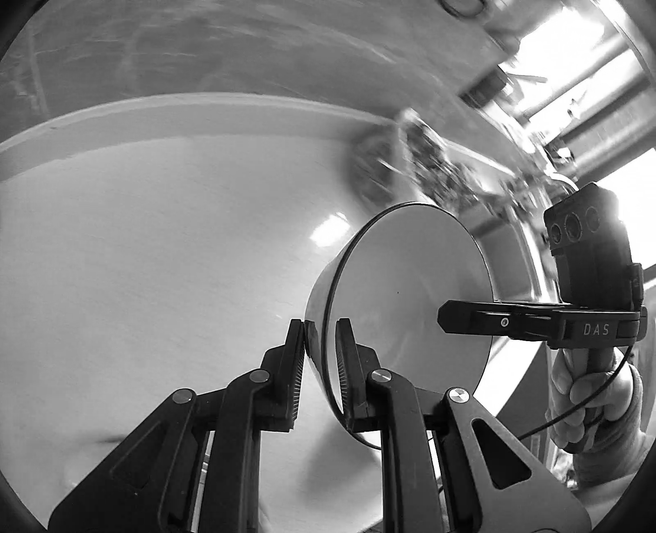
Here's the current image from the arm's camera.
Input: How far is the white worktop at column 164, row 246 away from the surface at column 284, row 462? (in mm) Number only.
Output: 295
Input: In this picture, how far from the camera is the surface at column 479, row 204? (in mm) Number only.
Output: 767
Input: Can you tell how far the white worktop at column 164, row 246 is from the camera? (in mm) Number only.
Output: 256
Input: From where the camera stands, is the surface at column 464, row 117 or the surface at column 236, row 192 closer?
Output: surface at column 236, row 192
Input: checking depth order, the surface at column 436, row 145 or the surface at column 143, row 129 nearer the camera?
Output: surface at column 143, row 129
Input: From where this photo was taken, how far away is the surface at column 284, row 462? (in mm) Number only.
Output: 241
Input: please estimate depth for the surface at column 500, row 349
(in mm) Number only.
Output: 519
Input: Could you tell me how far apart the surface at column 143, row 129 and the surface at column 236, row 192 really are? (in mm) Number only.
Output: 176
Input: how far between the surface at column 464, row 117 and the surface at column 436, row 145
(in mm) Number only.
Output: 202
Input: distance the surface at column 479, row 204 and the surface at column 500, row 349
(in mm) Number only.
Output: 519
